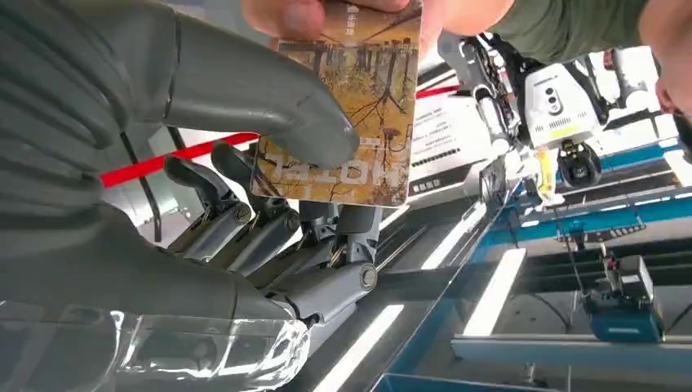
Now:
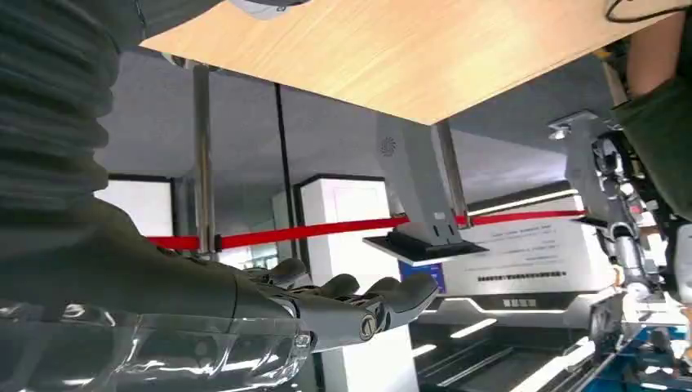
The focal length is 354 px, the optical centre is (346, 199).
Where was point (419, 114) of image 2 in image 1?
out of view
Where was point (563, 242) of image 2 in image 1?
[453, 122]
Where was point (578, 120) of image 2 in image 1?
out of view
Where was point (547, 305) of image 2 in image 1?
[449, 182]
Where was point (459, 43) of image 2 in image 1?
out of view
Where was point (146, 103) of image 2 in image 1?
out of view
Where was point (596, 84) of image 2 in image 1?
out of view
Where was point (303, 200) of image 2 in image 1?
[181, 135]
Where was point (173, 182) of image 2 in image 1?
out of view
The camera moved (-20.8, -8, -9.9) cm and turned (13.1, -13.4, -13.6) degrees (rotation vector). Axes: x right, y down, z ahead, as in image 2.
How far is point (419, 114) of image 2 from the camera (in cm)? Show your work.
Same point in image 1: out of view, so can't triangulate
Depth by eye ≈ 67.0 cm
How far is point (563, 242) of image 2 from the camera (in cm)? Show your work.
Same point in image 1: (453, 122)
Lens distortion: small
With the camera's turn undone = (453, 122) rotated by (-13.1, 13.4, 13.6) degrees = (556, 240)
Shift in x = 556 − 563 = -7 px, too small to triangulate
Depth by eye ≈ 666.6 cm
